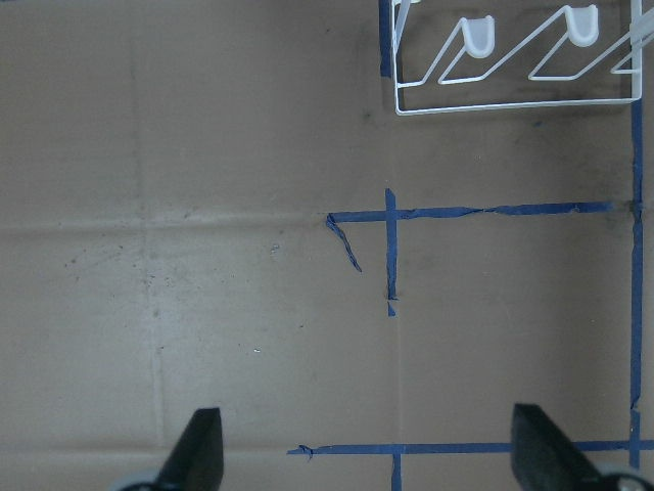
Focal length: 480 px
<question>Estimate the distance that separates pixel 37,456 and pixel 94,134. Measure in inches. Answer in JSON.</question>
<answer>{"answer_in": 13.9}</answer>
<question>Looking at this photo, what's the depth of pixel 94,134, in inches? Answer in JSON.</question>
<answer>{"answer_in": 19.1}</answer>
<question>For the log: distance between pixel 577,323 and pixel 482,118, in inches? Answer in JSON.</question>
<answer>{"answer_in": 8.9}</answer>
